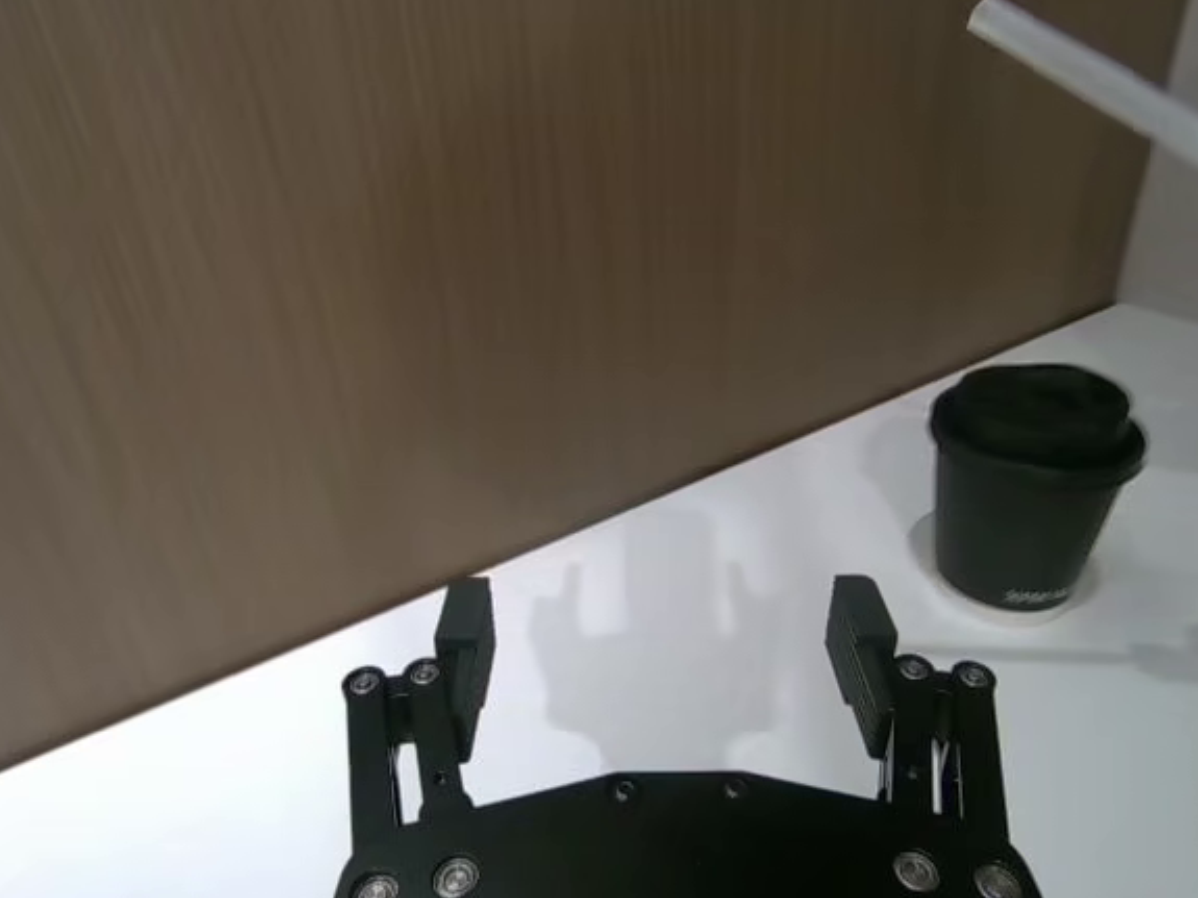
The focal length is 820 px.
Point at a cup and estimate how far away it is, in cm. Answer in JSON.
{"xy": [1030, 484], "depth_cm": 33.4}
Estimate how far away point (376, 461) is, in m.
0.380
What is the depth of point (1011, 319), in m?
0.656
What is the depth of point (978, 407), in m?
0.353
